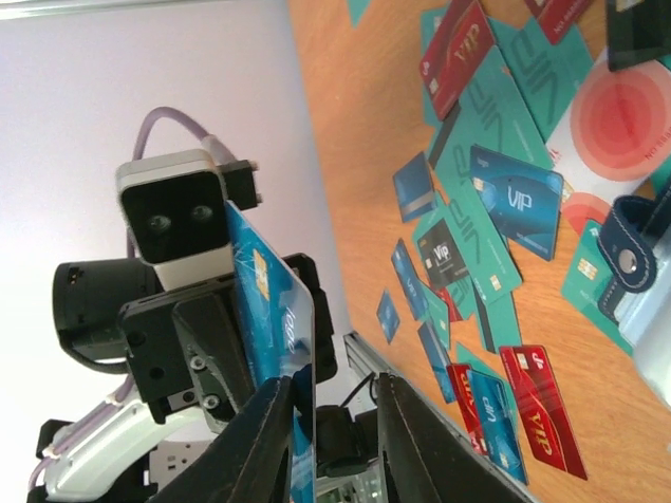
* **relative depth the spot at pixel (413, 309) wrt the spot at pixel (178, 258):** 285 millimeters.
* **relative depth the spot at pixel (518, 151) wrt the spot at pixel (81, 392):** -527 millimeters.
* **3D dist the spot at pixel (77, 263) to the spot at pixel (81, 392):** 654 millimeters.
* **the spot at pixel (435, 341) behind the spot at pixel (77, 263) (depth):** 174 millimeters.
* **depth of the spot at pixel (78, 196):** 748 millimeters.
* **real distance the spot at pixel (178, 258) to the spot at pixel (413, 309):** 335 millimeters.
